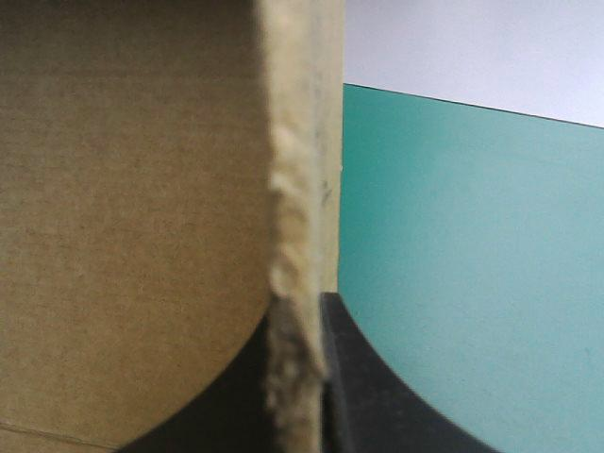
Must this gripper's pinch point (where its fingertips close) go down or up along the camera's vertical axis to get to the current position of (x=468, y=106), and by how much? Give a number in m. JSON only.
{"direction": "up", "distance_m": 0.139}

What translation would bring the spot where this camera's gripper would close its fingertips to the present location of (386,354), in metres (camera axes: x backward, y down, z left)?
(-0.263, 0.091, -0.069)

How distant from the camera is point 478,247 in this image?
41.7 cm

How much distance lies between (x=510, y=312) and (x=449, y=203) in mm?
115

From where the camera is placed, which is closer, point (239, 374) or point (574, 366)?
point (239, 374)

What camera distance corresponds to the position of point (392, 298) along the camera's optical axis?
410 millimetres

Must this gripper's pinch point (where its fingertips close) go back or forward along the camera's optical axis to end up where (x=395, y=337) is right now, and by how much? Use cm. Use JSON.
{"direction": "forward", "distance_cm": 26.9}

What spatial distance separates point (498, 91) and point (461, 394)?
1.053 feet

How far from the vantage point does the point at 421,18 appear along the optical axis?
59.7 centimetres

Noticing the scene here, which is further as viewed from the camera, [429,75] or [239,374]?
[429,75]

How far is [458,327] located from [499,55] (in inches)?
12.77

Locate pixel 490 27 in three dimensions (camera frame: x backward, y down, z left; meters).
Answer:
(-0.561, -0.211, -0.225)

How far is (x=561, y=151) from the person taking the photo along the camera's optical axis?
451mm

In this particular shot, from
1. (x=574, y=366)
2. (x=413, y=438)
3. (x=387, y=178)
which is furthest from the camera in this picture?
(x=387, y=178)

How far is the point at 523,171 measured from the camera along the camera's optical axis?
1.471 ft

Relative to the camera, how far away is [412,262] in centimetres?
42.4

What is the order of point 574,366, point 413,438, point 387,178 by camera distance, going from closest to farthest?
1. point 413,438
2. point 574,366
3. point 387,178

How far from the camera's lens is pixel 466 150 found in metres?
0.477

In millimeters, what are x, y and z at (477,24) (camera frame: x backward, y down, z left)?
(-569, -219, -213)

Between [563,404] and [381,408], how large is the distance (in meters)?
0.340

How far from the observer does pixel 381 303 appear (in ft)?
1.343

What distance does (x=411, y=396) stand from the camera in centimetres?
7.6

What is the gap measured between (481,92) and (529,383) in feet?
1.000

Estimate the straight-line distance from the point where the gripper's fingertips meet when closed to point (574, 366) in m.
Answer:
0.317

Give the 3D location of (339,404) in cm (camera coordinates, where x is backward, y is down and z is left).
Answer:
(-7.3, 3.1, -0.6)

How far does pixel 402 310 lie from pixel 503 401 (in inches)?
3.91

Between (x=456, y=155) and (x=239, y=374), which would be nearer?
(x=239, y=374)
